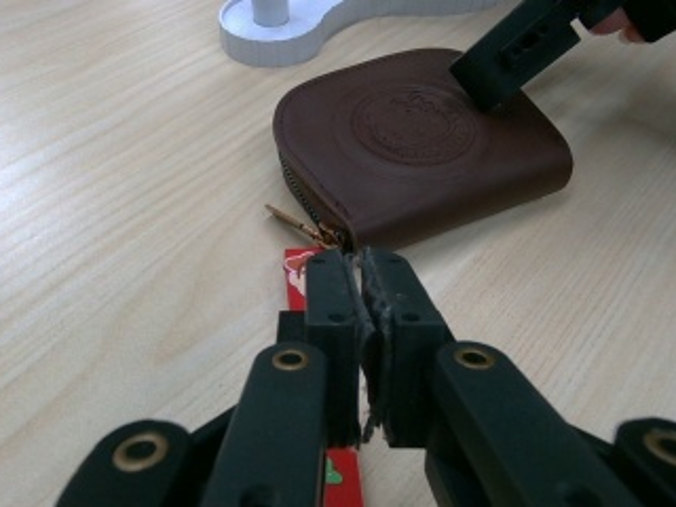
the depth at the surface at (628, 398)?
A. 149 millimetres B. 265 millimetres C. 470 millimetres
A.
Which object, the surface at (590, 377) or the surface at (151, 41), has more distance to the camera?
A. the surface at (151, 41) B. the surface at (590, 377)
A.
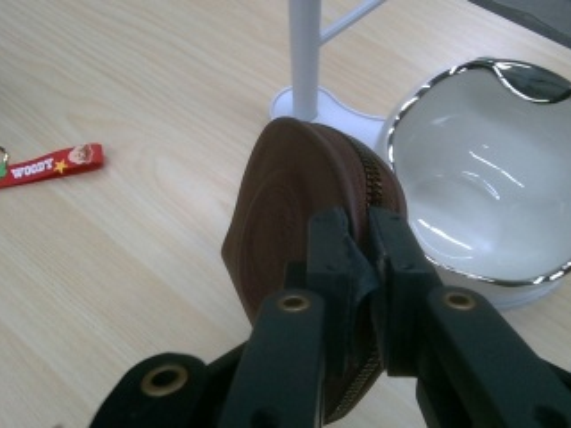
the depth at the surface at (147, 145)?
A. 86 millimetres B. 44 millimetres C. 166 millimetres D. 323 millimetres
D.
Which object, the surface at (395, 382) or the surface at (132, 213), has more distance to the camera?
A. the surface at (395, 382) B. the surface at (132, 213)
B.
